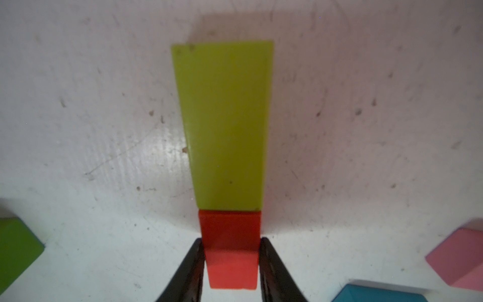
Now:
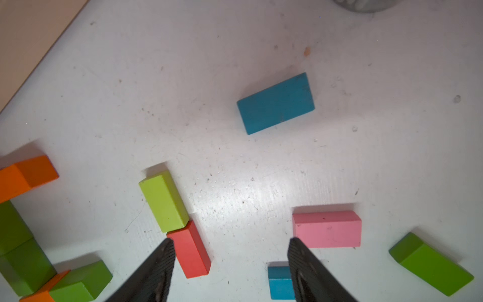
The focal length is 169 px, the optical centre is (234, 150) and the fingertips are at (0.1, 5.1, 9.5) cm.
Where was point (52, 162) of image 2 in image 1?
out of view
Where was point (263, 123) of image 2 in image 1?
out of view
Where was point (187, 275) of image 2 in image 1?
[214, 284]
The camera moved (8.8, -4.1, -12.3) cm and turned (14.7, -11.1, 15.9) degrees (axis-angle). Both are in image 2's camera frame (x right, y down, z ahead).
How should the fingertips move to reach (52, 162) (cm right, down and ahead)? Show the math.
Same point in image 1: out of view, so can't triangulate
Depth ≈ 20.2 cm
Right of the camera = (x - centre x) * depth / focal length = (52 - 234) * 20.2 / 169 = -21.8 cm
Down from the camera = (y - centre y) * depth / focal length = (162 - 150) * 20.2 / 169 = 1.4 cm
Offset = (right, down, depth) - fingertips = (-21.8, 1.4, 20.2) - (0.1, 5.1, 9.5) = (-21.9, -3.7, 10.7) cm
Would the fingertips close on that exact spot? no
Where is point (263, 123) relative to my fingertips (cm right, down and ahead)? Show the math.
Same point in image 1: out of view, so can't triangulate
Depth ≈ 14.9 cm
Right of the camera ≈ 2.5 cm
Down from the camera ≈ -2.2 cm
Offset = (right, down, depth) - fingertips = (2.5, -2.2, 14.9) - (0.1, 5.1, 9.5) = (2.4, -7.3, 5.4) cm
Would the fingertips close on that exact spot? no
